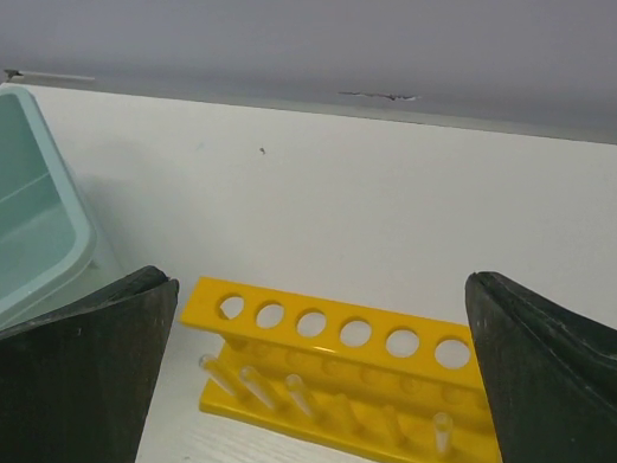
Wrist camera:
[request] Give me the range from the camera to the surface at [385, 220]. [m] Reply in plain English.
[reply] The surface at [385, 220] sits 0.497 meters from the camera.
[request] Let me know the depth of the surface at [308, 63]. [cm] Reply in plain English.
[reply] From where the picture was taken, the surface at [308, 63] is about 61.0 centimeters away.
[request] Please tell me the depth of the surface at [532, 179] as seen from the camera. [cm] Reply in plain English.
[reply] The camera sees the surface at [532, 179] at a depth of 48.5 centimeters.
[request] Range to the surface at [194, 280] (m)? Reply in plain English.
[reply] The surface at [194, 280] appears at a camera distance of 0.510 meters.
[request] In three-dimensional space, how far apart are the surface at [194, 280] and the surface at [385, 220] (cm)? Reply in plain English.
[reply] The straight-line distance between the surface at [194, 280] and the surface at [385, 220] is 19.6 centimeters.
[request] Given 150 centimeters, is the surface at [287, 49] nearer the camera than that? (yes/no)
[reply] yes
